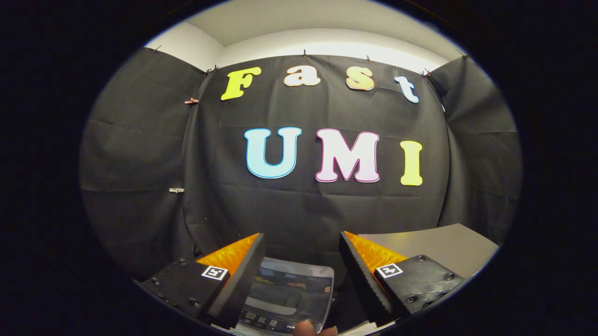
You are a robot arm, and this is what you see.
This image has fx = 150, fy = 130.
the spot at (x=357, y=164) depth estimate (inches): 31.4
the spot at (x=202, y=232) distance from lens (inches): 33.3
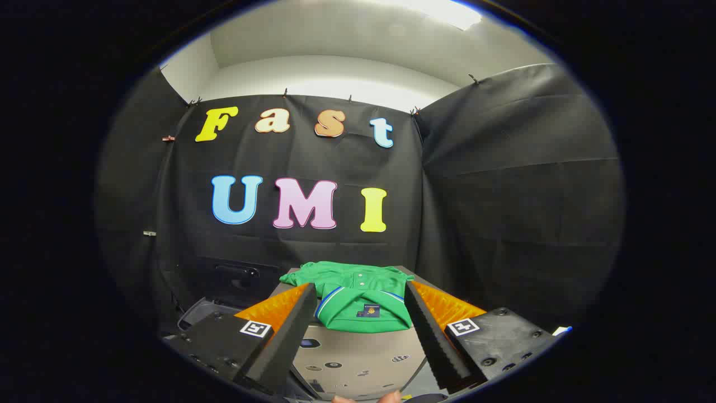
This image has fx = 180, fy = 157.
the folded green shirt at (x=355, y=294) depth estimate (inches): 12.2
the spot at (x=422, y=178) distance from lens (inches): 46.6
